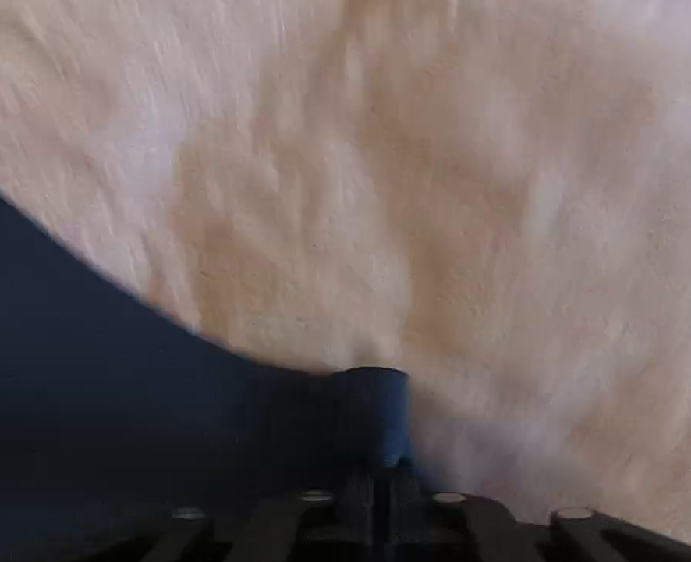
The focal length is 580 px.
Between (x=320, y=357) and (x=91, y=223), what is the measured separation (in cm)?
8.4

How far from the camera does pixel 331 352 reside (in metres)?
0.17

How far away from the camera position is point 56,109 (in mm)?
178

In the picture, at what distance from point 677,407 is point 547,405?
0.172 ft

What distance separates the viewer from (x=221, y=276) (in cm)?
17.3

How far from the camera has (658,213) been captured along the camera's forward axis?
0.19 meters

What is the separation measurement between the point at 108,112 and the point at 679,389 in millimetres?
218

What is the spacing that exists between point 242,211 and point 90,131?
6.1cm

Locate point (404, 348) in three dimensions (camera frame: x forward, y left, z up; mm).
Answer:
(173, -18, -20)

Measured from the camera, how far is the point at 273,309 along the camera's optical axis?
0.17 meters

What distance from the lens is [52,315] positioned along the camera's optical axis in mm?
152

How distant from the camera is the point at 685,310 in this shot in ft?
0.60

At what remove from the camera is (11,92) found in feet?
0.58

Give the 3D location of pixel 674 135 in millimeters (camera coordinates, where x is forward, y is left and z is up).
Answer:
(200, -129, 61)
